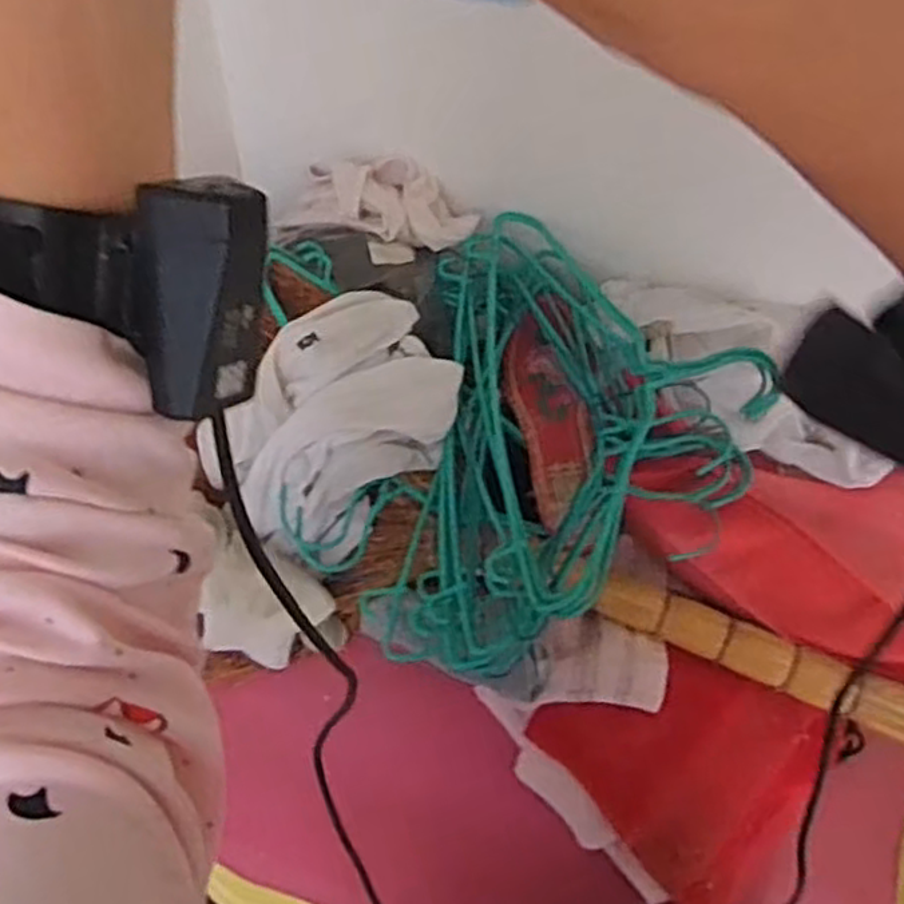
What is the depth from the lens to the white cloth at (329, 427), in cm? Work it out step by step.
Opposite edges: (418, 314), (244, 497)
Physical span parallel to the image plane ≈ 20.9 cm
Span in pixels = √((418 - 244)² + (497 - 314)²) = 253 px
Focal length ≈ 900 px
Depth = focal length × physical span / span in pixels = 900 × 20.9 / 253 = 74.3 cm
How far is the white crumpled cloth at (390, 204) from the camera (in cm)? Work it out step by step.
Opposite edges: (307, 178), (476, 230)
Physical span parallel to the image plane ≈ 16.5 cm
Span in pixels = √((476 - 307)² + (230 - 178)²) = 177 px
Depth = focal length × physical span / span in pixels = 900 × 16.5 / 177 = 83.9 cm
